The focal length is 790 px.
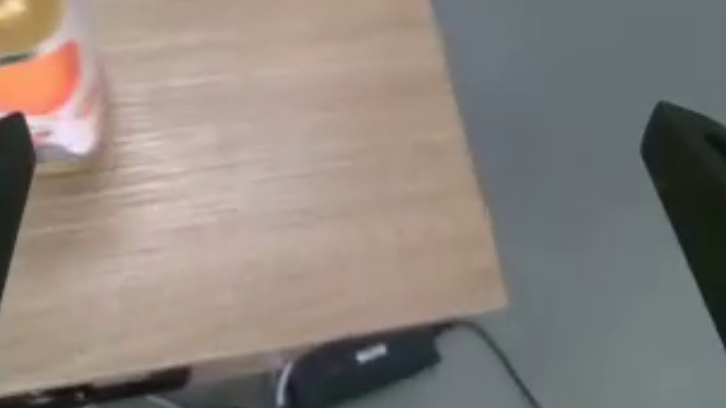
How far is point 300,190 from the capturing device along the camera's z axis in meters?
0.349

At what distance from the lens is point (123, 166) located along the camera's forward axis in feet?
1.068

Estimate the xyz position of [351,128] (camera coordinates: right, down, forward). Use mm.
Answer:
(-6, -35, 363)

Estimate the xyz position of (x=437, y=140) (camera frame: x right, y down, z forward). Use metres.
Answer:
(0.034, -0.030, 0.372)

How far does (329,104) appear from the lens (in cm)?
36.3

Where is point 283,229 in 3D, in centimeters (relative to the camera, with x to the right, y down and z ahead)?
(-3.5, 1.1, 34.2)

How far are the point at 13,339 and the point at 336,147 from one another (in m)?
0.160

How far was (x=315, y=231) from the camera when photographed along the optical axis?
0.346m

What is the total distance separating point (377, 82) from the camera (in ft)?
1.221

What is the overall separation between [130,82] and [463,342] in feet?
2.827

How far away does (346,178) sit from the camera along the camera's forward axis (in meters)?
0.357

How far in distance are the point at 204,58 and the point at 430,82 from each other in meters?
0.107

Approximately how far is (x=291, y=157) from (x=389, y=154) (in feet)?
0.151

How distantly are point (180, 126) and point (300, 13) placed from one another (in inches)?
3.26

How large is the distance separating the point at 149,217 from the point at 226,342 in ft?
0.201

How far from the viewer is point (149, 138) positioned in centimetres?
33.2

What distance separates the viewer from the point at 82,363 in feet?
0.991

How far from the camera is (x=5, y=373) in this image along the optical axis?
29.4 cm
